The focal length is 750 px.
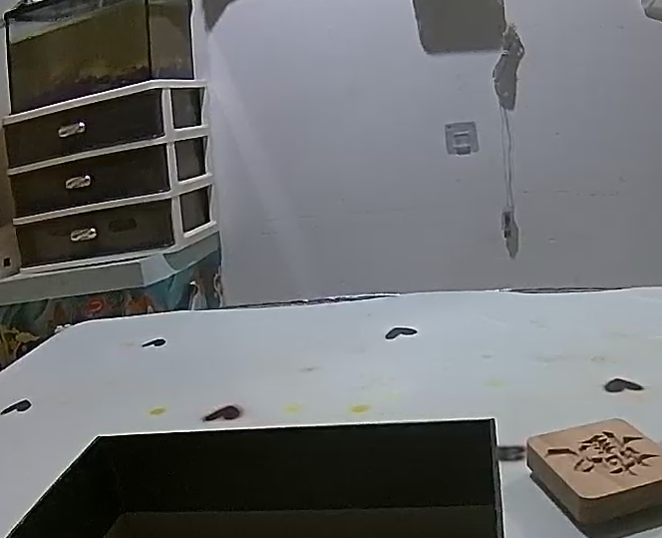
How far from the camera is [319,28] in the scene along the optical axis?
1.294 metres

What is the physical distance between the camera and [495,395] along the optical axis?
0.500 metres

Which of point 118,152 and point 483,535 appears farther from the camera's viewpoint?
point 118,152

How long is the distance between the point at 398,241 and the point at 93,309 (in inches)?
21.57

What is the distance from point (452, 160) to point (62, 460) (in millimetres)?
954

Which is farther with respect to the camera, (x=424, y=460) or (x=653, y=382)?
(x=653, y=382)

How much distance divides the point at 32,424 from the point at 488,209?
0.927 meters

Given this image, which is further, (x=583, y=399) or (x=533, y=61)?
(x=533, y=61)

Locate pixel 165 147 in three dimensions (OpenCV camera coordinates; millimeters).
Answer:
(-273, -204, 1195)

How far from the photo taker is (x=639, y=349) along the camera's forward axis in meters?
0.553

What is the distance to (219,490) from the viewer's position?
341 millimetres

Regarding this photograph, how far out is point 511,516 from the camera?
1.146ft

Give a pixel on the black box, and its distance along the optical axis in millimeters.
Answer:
(311, 500), 336 millimeters

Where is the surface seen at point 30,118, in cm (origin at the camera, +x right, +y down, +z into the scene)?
(-53.0, -28.0, 121.7)

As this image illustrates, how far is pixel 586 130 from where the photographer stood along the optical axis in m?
1.223

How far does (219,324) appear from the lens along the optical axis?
752 mm

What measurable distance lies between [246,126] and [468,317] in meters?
0.816

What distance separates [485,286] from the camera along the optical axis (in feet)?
4.337
